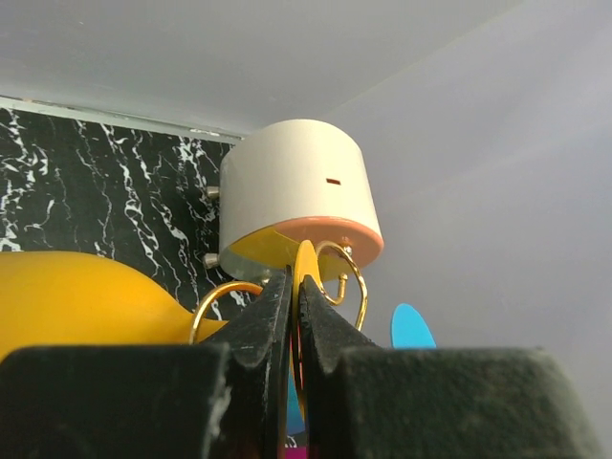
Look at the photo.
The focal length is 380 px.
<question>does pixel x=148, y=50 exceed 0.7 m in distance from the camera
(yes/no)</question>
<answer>no</answer>
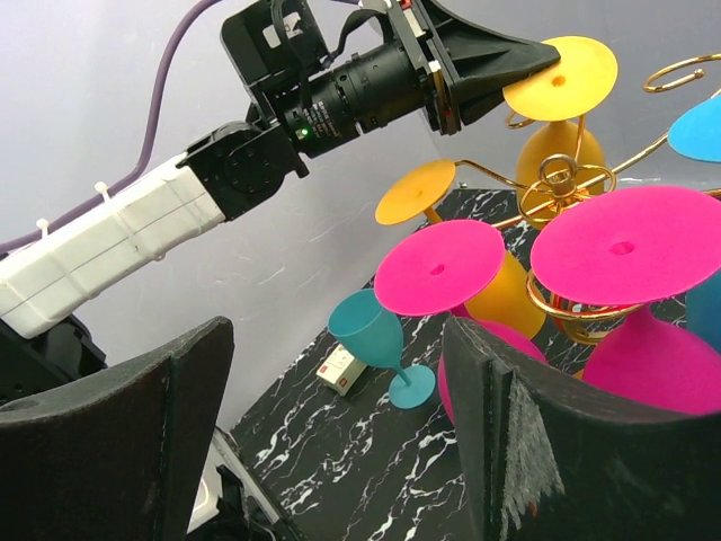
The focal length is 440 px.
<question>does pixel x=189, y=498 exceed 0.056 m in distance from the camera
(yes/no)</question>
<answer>yes</answer>
